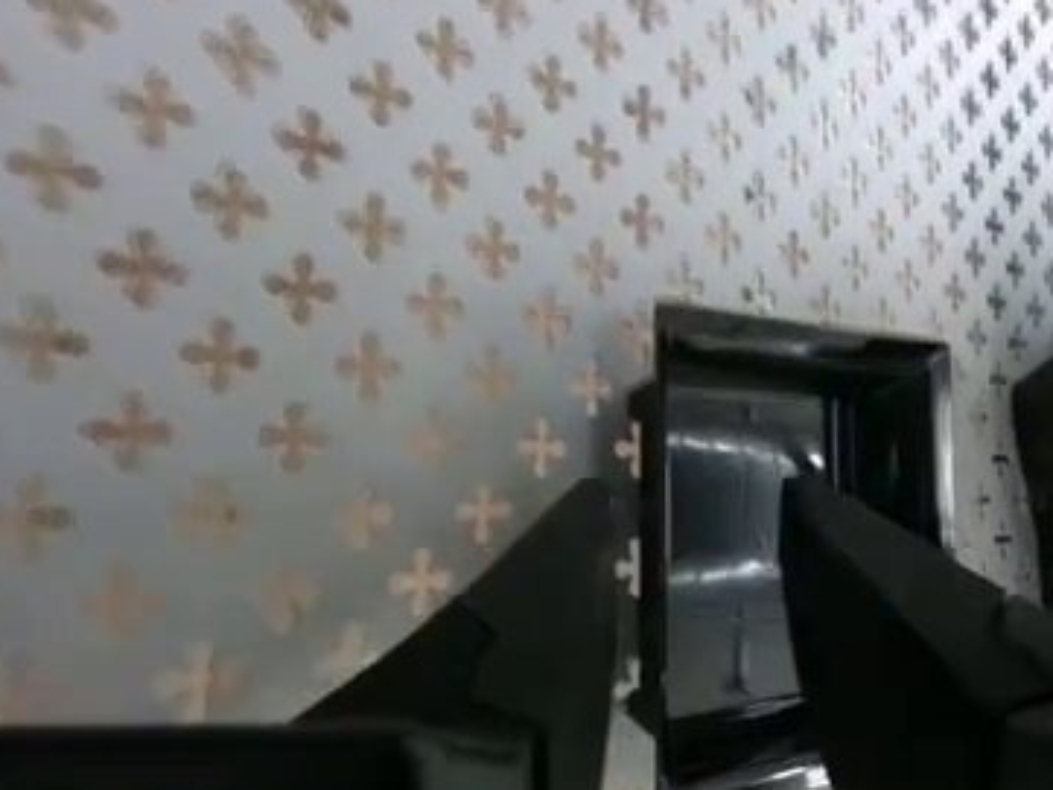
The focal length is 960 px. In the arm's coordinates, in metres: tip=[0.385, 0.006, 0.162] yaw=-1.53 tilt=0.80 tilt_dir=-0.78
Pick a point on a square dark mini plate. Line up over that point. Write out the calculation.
Square dark mini plate: at (780, 400)
Where the gripper would land: (652, 527)
Offset right in the picture ≈ 0.027 m
Offset up in the picture ≈ 0.018 m
Picture right, in the arm's axes = (cos(yaw), sin(yaw)) = (cos(-1.53), sin(-1.53)) = (0.041, -0.999)
Picture up, in the arm's axes = (-sin(yaw), cos(yaw)) = (0.999, 0.041)
Move = offset right × picture right + offset up × picture up = 0.027 × (0.041, -0.999) + 0.018 × (0.999, 0.041) = (0.019, -0.026) m
Target = tip + move = (0.385, 0.006) + (0.019, -0.026) = (0.404, -0.020) m
Length of the move = √(0.019² + (-0.026)²) = 0.032 m
Lined up already (within 0.02 m)? 0.032 ≥ 0.02, so no
